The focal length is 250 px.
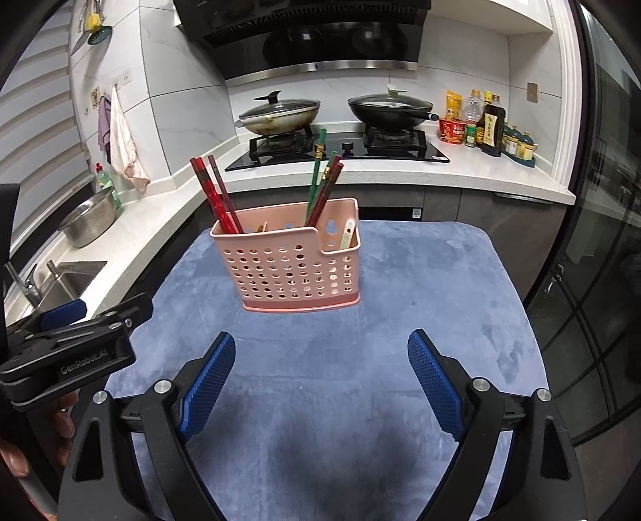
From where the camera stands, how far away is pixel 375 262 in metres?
0.436

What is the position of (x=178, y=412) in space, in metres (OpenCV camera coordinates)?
(-0.046, 0.045, 0.060)

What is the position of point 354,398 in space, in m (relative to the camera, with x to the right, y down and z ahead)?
(0.039, 0.154, 0.267)

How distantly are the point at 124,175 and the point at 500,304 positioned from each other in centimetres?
111.2

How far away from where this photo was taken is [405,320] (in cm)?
34.0

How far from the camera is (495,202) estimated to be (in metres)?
0.636

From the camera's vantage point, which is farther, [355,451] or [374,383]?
[374,383]

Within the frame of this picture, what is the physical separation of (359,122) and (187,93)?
2.575 ft

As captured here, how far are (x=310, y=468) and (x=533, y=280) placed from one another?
116.2 cm

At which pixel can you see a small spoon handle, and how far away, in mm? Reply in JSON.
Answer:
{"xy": [348, 237], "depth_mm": 345}

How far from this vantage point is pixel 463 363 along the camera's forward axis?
0.276m

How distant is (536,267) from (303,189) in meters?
1.003

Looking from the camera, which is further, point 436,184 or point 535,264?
point 535,264

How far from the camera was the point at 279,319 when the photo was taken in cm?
36.7

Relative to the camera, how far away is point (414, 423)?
0.759ft

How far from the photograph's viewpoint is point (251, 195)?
735 mm

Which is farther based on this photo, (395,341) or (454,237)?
(454,237)

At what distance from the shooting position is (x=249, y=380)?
0.295m
